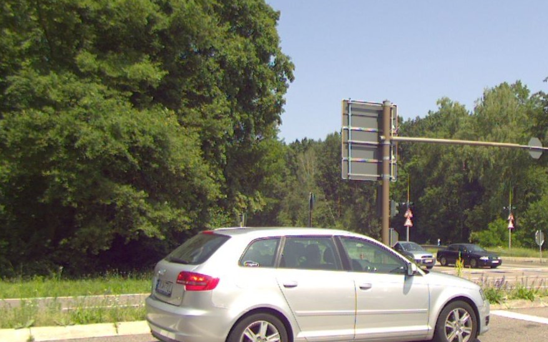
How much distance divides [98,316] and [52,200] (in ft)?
62.5

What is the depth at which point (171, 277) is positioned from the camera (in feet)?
19.6

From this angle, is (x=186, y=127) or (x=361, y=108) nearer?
(x=361, y=108)

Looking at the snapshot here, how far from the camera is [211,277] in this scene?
19.5 feet

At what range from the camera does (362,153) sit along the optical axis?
23477 millimetres

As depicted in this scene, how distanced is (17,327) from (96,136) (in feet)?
44.0

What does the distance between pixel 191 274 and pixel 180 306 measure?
0.32 meters

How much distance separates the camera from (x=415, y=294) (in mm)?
6841

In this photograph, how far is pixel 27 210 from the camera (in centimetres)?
2565

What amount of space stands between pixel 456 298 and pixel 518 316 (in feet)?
9.47

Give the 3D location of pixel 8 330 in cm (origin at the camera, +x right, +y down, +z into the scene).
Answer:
(-315, 183, 752)

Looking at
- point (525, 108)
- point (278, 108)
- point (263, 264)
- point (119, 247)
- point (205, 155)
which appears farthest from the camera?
point (525, 108)

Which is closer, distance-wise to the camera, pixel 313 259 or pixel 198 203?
pixel 313 259

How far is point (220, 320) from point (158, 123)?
57.4ft

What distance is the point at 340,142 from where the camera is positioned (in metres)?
23.4

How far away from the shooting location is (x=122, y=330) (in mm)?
7968

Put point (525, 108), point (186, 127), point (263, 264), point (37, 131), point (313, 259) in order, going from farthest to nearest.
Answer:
point (525, 108) > point (186, 127) > point (37, 131) > point (313, 259) > point (263, 264)

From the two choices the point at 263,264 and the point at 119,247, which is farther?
the point at 119,247

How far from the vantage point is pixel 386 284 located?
6.69m

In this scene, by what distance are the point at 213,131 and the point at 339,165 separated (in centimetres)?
706

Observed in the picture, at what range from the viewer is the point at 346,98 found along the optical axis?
77.0 feet

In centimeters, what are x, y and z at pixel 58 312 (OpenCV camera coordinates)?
(-282, 180, 829)

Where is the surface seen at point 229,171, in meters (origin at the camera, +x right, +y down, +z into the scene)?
(-2.32, 0.04, 33.57)
